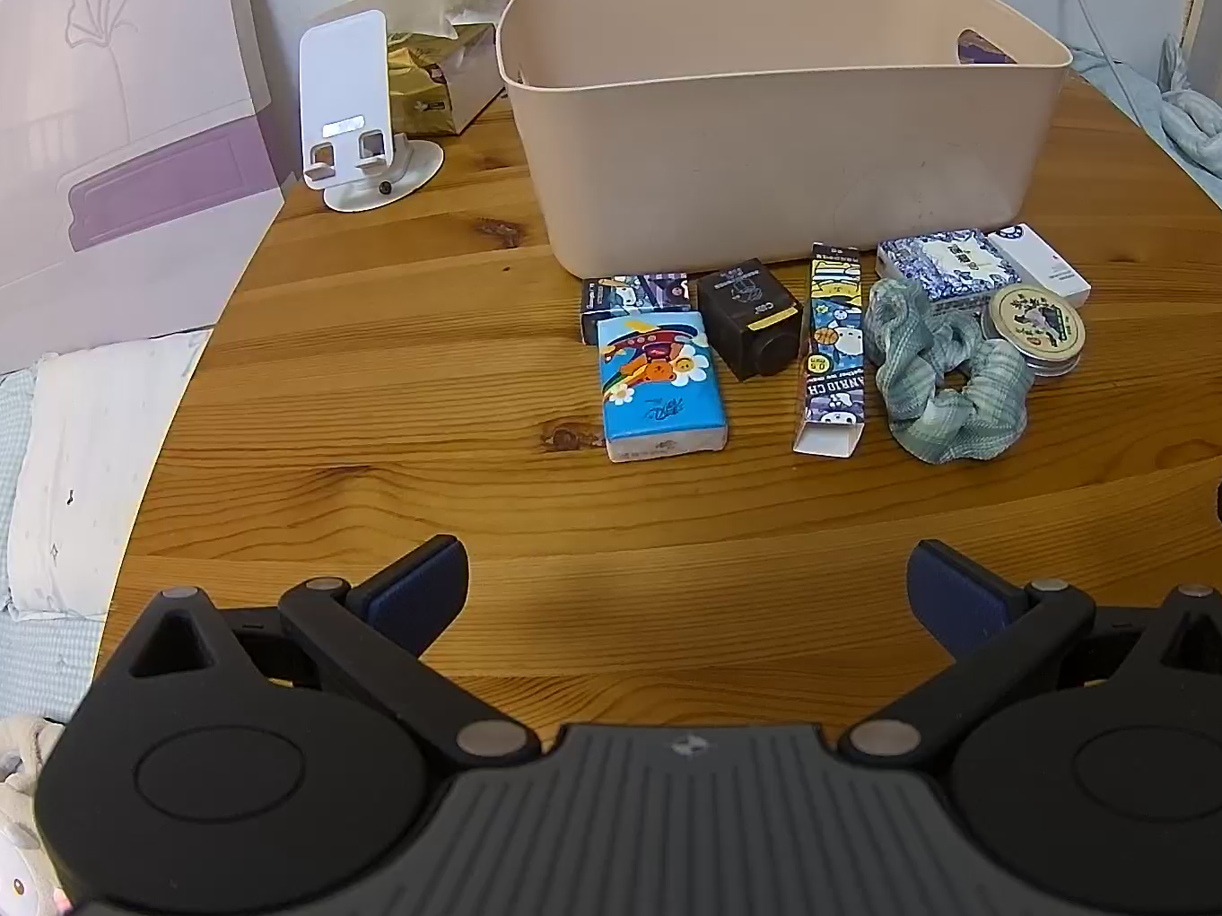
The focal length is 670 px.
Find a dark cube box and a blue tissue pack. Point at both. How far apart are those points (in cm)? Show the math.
Dark cube box: pixel (750, 318), depth: about 27.8 cm
Blue tissue pack: pixel (660, 388), depth: about 26.8 cm
Gap in the image plane: about 4.7 cm
Depth gap = 27.8 - 26.8 = 1.0 cm
Distance = sqrt(gap in the image plane^2 + depth gap^2) = sqrt(4.7^2 + 1.0^2) = 4.8 cm
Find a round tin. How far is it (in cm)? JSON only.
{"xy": [1037, 329], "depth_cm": 28.4}
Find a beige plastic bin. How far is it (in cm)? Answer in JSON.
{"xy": [780, 157], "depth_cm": 28.1}
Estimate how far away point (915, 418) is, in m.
0.255
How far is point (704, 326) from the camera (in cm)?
30.2
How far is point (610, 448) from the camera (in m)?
0.260
